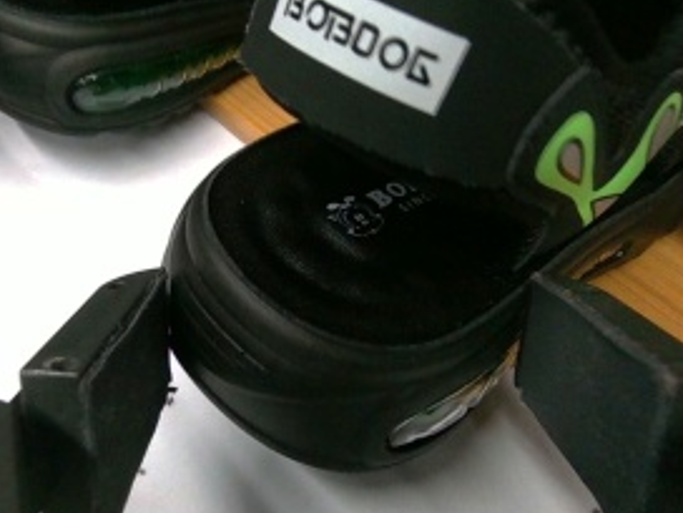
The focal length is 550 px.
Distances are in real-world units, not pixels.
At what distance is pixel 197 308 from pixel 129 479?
0.086 ft

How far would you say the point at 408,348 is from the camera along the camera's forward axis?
3.69 inches

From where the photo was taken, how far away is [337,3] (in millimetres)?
82

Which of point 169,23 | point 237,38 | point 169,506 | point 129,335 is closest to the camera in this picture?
point 129,335

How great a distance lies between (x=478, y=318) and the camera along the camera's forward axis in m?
0.090

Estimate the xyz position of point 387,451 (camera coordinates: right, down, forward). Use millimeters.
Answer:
(9, 37, 104)

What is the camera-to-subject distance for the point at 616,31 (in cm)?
9.4

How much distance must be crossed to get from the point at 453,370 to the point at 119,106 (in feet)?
0.398

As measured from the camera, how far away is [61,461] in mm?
63

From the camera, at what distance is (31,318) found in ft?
0.451

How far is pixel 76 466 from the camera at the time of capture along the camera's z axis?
63mm

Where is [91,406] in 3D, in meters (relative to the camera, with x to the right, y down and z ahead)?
(-0.030, 0.018, 0.062)

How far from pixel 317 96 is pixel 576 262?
0.247 ft

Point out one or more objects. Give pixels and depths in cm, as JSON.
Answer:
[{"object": "sole", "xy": [350, 265], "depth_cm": 8.4}]

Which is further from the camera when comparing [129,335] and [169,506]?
[169,506]

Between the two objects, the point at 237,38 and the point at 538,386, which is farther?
the point at 237,38

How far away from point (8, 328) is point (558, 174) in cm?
13.4

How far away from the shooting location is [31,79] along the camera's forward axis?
5.53 inches
